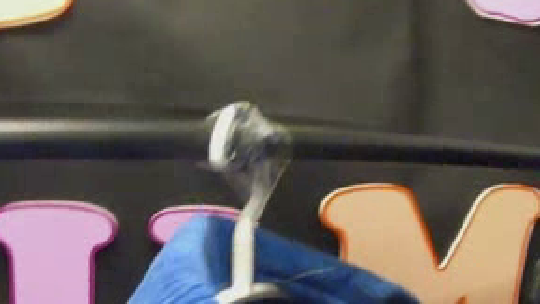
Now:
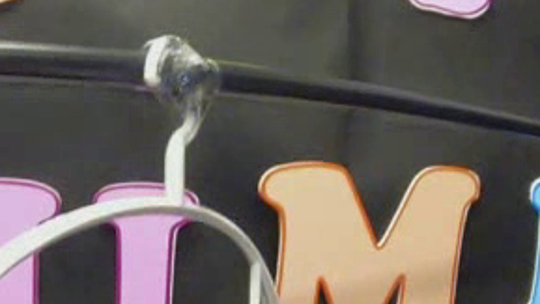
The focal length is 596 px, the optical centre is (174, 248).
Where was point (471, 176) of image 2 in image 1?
[535, 193]
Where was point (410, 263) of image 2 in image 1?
[471, 284]
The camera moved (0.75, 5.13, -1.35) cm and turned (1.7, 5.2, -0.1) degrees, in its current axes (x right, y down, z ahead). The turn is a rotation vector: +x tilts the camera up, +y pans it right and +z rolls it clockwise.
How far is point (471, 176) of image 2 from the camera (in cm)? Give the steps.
Same point in image 1: (535, 193)
Lens distortion: too large to triangulate
Depth by eye ≈ 75.7 cm
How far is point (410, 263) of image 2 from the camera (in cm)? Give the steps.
Same point in image 1: (471, 284)
Lens distortion: too large to triangulate
Depth by eye ≈ 74.7 cm
